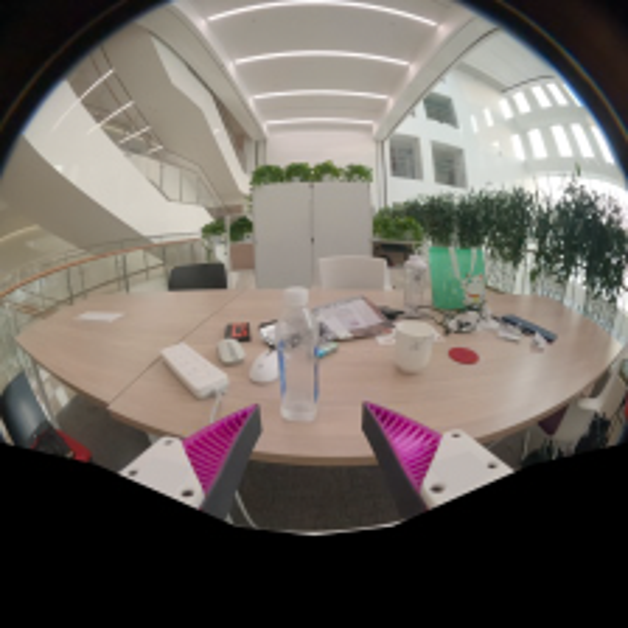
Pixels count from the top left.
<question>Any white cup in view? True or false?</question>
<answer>True</answer>
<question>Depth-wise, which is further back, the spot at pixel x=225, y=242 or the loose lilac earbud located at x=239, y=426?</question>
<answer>Loose lilac earbud not visible</answer>
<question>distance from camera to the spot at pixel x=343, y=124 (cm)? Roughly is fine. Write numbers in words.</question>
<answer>Six hundred twelve centimetres</answer>
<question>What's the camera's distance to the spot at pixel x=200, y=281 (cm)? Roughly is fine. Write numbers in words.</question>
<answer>One hundred sixty-three centimetres</answer>
